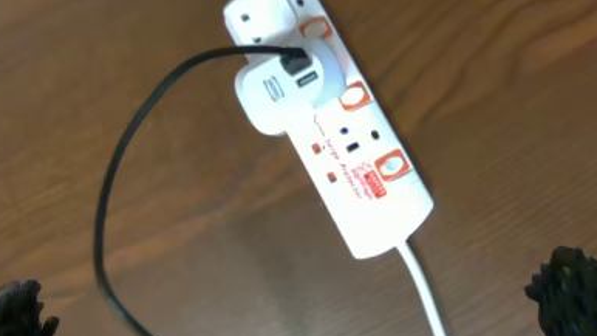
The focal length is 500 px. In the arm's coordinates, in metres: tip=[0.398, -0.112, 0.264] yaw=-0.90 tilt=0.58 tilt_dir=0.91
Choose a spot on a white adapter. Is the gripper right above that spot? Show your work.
White adapter: at (274, 90)
Where the gripper would land: (330, 223)
Error right in the picture ~ -0.032 m
Error up in the picture ~ 0.087 m
Picture right, in the arm's axes = (cos(yaw), sin(yaw)) = (cos(-0.90), sin(-0.90)) = (0.622, -0.783)
Picture up, in the arm's axes = (-sin(yaw), cos(yaw)) = (0.783, 0.622)
Move = error right * picture right + error up * picture up = -0.032 * (0.622, -0.783) + 0.087 * (0.783, 0.622) = (0.048, 0.079) m
Target = tip + move = (0.398, -0.112) + (0.048, 0.079) = (0.446, -0.033) m
Length of the move = sqrt(0.048**2 + 0.079**2) = 0.092 m
Lined up (within 0.02 m)? 0.092 >= 0.02, so no
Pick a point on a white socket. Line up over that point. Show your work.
White socket: at (345, 144)
Where the gripper would land: (330, 223)
Error right in the picture ~ 0.012 m
Error up in the picture ~ 0.055 m
Picture right, in the arm's axes = (cos(yaw), sin(yaw)) = (cos(-0.90), sin(-0.90)) = (0.622, -0.783)
Picture up, in the arm's axes = (-sin(yaw), cos(yaw)) = (0.783, 0.622)
Move = error right * picture right + error up * picture up = 0.012 * (0.622, -0.783) + 0.055 * (0.783, 0.622) = (0.051, 0.025) m
Target = tip + move = (0.398, -0.112) + (0.051, 0.025) = (0.449, -0.087) m
Length of the move = sqrt(0.051**2 + 0.025**2) = 0.057 m
Lined up before the move (within 0.02 m)? 0.057 >= 0.02, so no
